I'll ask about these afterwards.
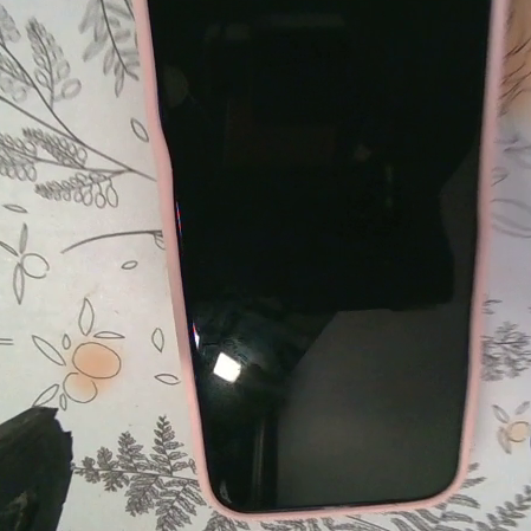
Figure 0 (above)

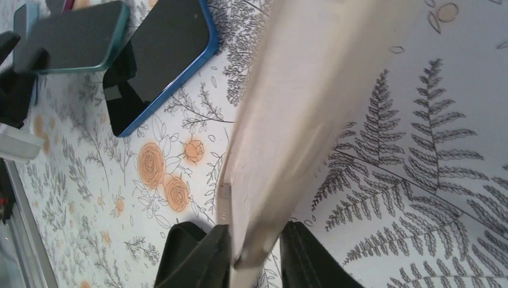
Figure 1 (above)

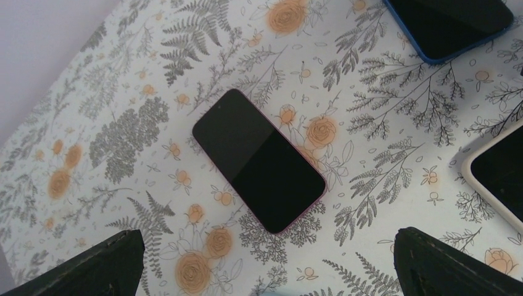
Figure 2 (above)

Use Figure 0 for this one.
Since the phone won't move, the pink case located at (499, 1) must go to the left in the image to meet it.
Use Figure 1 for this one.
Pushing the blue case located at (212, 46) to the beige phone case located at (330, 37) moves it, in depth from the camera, closer
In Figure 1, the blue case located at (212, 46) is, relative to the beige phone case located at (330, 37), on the left.
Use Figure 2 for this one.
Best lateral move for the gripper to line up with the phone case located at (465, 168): right.
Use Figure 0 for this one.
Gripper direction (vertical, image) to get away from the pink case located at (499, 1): down.
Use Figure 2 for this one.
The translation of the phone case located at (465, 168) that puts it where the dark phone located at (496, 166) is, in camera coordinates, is 15 mm right, 2 mm up and 10 mm back.
